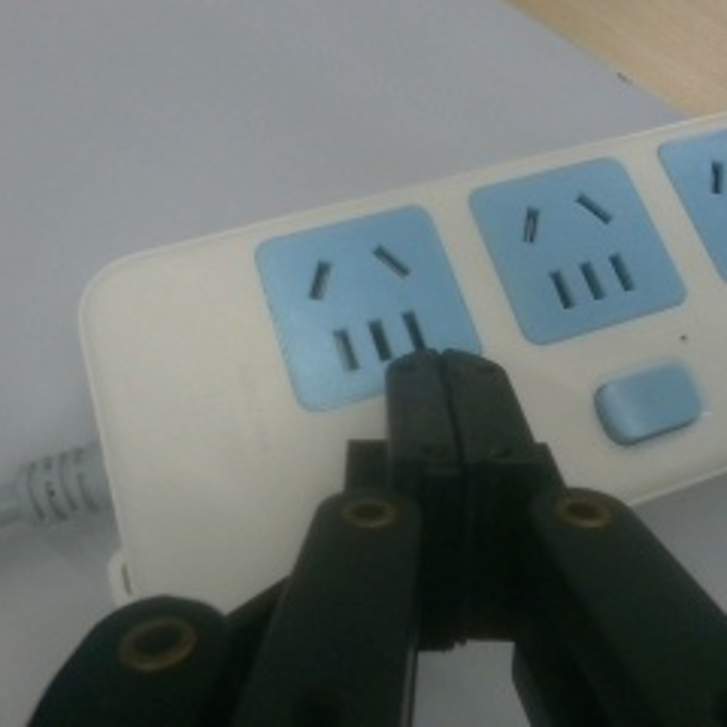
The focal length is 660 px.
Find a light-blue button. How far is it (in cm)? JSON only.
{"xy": [646, 401], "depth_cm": 11.6}
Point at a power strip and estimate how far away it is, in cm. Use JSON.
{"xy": [692, 274], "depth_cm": 12.7}
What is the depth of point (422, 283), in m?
0.12
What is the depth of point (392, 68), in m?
0.18
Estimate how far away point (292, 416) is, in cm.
11.3
